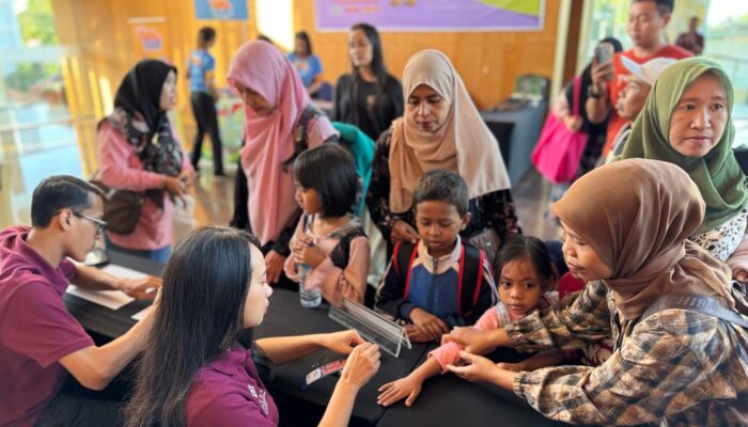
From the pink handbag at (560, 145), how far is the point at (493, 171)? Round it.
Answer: approx 86 centimetres
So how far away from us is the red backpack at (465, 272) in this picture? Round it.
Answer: Somewhere near 164 centimetres.
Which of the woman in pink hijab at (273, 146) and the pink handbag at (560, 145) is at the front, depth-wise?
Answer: The woman in pink hijab is closer.
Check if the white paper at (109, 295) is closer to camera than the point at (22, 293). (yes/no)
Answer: No
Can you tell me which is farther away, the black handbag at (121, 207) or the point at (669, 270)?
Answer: The black handbag at (121, 207) is the more distant one.
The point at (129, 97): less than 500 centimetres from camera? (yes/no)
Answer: Yes
